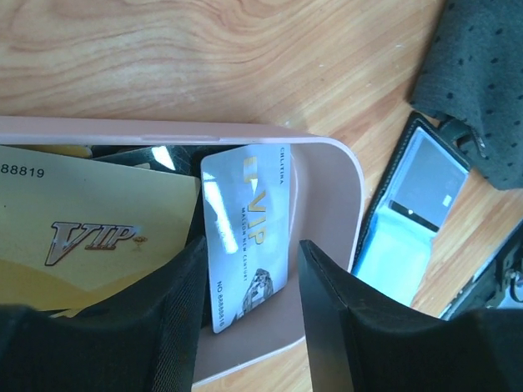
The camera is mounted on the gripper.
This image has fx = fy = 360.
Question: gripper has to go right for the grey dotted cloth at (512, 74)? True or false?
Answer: true

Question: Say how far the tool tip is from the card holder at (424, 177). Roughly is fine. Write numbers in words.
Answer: seventeen centimetres

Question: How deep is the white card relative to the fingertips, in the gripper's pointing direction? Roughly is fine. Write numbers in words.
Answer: three centimetres

